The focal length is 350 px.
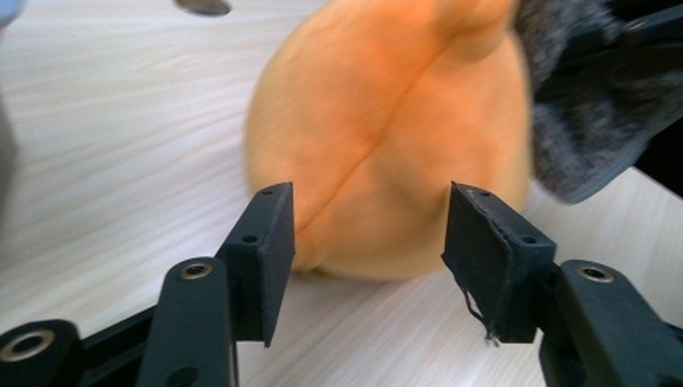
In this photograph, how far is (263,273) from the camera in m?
0.07

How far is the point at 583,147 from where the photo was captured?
15.2 centimetres

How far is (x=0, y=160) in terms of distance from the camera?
0.511ft

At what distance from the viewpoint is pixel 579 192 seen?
0.16 m

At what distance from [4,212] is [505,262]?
0.19m

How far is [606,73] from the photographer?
0.14m

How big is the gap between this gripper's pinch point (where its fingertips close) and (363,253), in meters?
0.03

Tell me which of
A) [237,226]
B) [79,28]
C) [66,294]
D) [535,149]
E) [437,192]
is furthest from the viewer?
[79,28]

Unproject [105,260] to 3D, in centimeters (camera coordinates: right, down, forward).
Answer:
(-10.0, 2.8, 14.7)

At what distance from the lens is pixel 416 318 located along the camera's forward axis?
17.3cm

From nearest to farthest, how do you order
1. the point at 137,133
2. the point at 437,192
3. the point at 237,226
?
the point at 237,226 → the point at 437,192 → the point at 137,133

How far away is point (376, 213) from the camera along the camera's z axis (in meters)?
0.13

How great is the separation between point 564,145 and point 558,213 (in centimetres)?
13.6

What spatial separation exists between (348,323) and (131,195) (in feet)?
0.40

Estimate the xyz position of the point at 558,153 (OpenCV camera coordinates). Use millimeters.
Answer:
(97, -18, 155)

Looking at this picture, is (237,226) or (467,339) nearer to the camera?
(237,226)

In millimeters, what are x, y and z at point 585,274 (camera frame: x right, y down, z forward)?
(47, 16, 67)

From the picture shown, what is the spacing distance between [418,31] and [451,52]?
1.3 cm

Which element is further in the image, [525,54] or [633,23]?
[525,54]

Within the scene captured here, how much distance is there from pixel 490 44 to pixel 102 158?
18.7cm

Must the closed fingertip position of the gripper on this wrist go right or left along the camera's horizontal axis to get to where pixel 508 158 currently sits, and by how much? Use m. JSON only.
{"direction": "right", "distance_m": 0.045}

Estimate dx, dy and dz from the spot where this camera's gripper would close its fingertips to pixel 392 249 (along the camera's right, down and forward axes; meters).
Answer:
(0.010, 0.014, 0.021)

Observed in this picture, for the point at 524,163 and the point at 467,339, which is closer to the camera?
the point at 524,163

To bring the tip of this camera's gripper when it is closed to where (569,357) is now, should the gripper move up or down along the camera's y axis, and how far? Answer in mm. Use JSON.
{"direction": "down", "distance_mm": 23}

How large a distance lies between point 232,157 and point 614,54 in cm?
18.6

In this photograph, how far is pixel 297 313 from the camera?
0.516ft

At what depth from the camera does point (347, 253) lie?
13.6 centimetres
